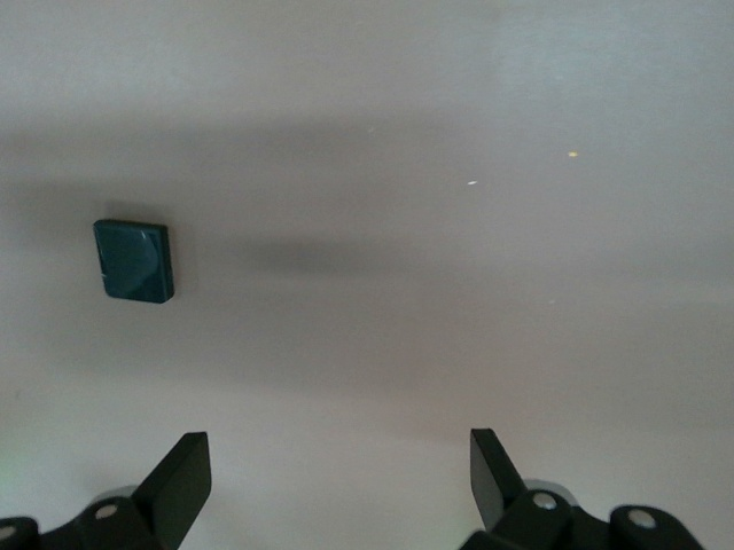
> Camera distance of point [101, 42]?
38.5 centimetres
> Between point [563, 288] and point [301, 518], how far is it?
44.4 centimetres
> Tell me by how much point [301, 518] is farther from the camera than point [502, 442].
9.5 centimetres
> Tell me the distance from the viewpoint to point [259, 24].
36.1 centimetres
